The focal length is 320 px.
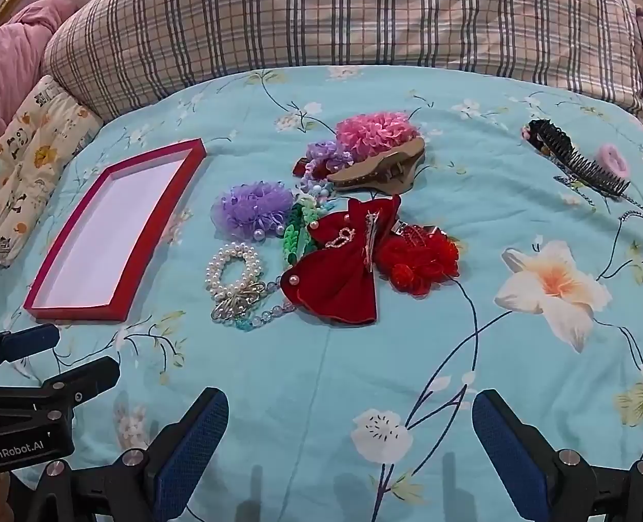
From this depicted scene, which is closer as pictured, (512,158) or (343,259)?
(343,259)

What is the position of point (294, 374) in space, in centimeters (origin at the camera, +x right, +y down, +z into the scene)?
(-1.8, 7.0, 18.9)

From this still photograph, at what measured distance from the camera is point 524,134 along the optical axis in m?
0.319

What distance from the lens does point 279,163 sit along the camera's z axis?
39.8cm

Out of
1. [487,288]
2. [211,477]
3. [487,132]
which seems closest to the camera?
[211,477]

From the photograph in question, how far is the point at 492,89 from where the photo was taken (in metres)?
0.396

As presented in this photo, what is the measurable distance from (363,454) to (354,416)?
0.074 ft

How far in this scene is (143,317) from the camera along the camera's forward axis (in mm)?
264

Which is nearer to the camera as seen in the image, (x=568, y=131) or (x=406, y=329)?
(x=406, y=329)

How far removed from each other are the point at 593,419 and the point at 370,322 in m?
0.160

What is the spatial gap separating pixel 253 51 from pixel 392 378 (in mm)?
592

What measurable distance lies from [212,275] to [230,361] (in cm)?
9.5

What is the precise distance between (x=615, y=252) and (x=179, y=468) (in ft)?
1.112

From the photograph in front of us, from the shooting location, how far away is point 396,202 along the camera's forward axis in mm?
254

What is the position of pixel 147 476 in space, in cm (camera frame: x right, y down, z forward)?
(-4.7, 5.3, 5.8)

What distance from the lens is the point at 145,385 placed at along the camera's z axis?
0.211 metres

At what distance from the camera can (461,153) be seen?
31.9 centimetres

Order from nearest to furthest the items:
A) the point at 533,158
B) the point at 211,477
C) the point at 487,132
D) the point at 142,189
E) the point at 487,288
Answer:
the point at 211,477, the point at 487,288, the point at 533,158, the point at 487,132, the point at 142,189

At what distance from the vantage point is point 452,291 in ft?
0.674

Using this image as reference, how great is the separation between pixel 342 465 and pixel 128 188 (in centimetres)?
49.1

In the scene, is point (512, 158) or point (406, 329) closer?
point (406, 329)

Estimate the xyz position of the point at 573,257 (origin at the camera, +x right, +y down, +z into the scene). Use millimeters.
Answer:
(208, -11, 203)

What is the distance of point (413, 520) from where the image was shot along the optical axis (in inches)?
4.44
